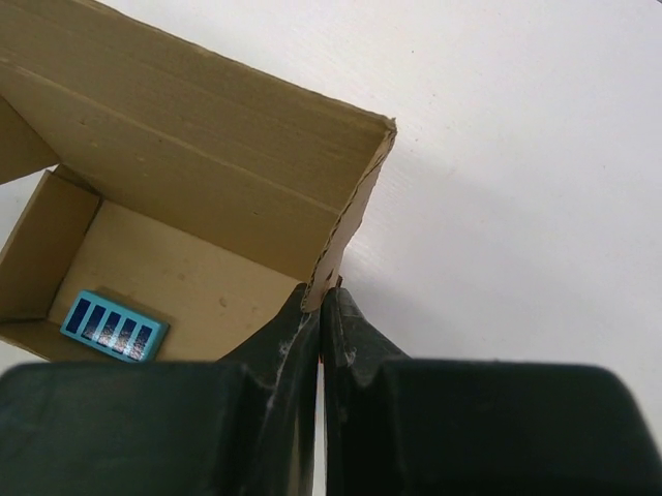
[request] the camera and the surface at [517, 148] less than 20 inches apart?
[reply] yes
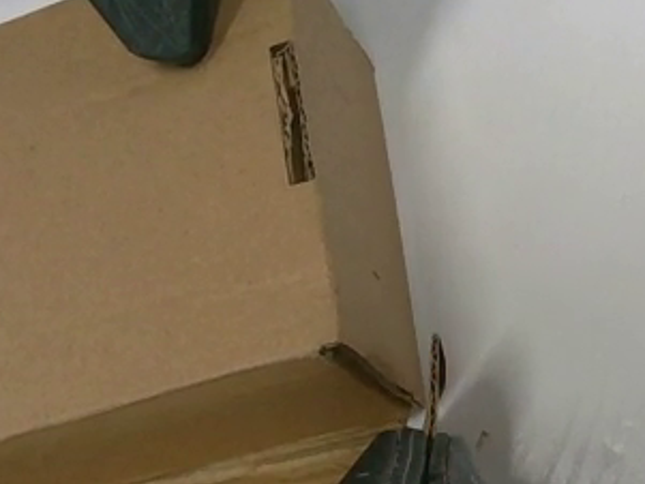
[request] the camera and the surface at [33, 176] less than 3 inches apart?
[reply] no
